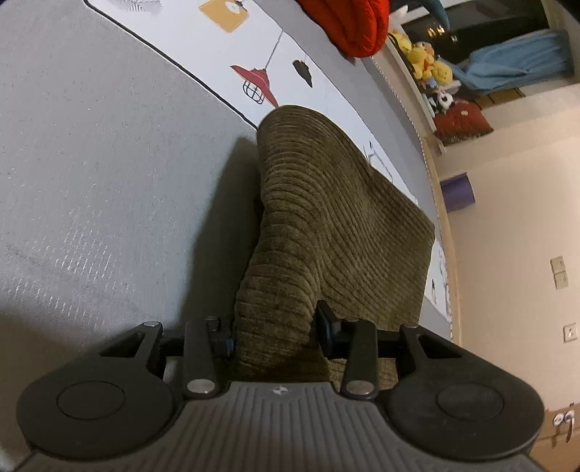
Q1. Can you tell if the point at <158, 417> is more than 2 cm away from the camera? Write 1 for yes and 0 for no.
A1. 1

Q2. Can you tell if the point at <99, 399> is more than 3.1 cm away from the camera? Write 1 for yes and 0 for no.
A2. 1

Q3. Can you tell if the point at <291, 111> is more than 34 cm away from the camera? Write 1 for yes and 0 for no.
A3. 0

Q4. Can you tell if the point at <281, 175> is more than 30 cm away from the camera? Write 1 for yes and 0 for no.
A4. 0

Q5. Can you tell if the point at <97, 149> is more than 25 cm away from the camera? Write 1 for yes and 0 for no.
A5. 0

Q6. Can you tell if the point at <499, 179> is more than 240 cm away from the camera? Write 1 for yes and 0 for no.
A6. 0

